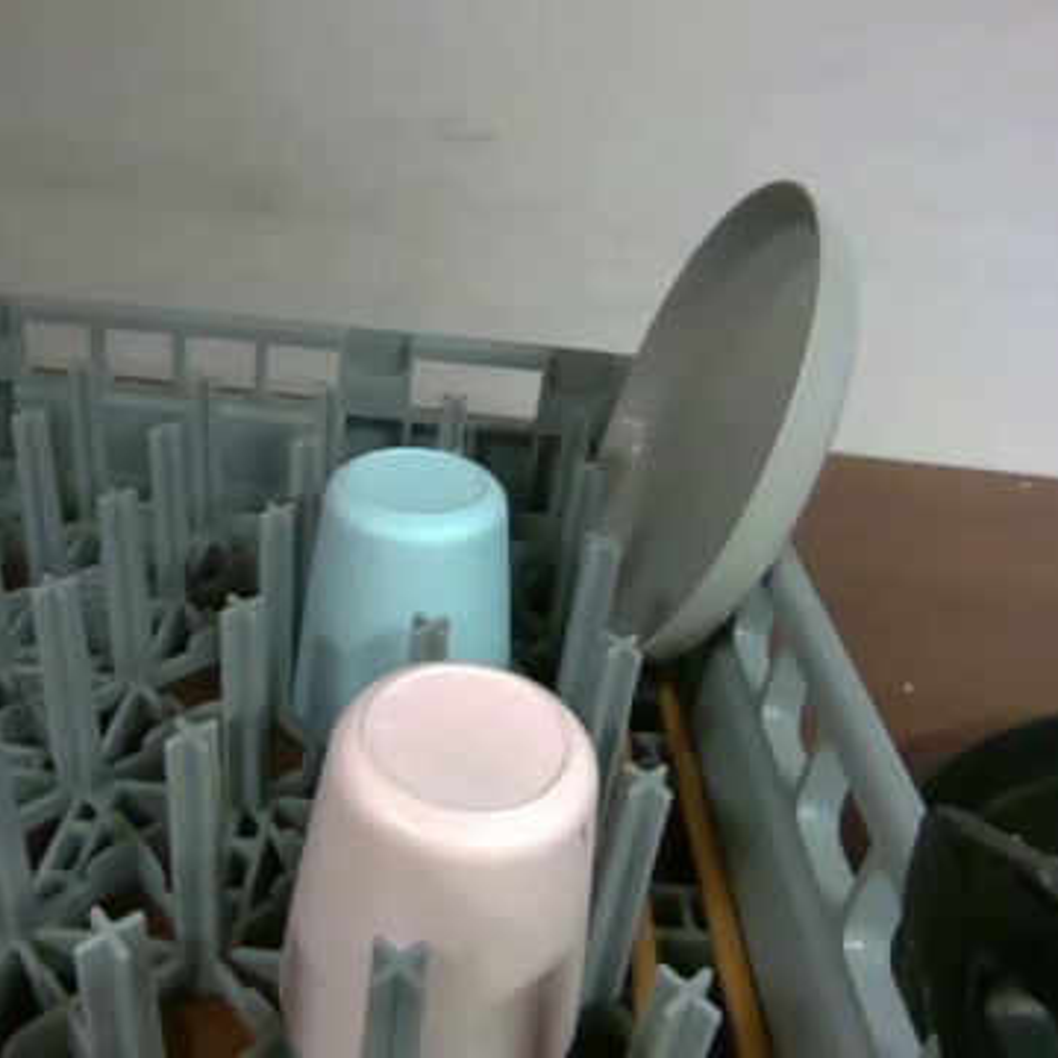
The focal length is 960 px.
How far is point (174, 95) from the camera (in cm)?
54.9
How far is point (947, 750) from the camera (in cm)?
38.1
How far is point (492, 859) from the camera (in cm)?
18.3
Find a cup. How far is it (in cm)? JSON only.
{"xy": [448, 856], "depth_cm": 18.3}
